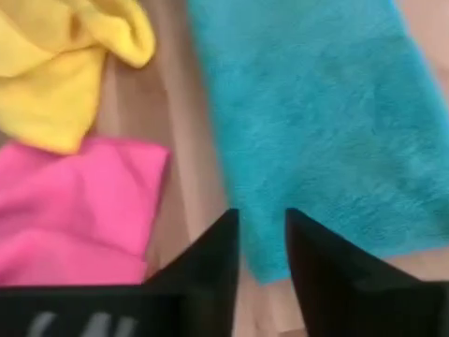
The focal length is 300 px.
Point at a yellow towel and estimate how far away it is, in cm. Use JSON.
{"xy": [20, 50], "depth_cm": 24.2}
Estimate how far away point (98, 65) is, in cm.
25.3
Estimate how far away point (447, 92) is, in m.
0.198
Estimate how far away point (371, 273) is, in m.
0.060
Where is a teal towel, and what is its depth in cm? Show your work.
Position in the image: (338, 140)
Edges: (218, 147), (442, 99)
Apparent size = √((442 - 218)² + (147 - 99)²) = 229 px
Physical size ≈ 15.1 cm
Depth = focal length · physical size / apparent size = 300 · 15.1 / 229 = 19.8 cm
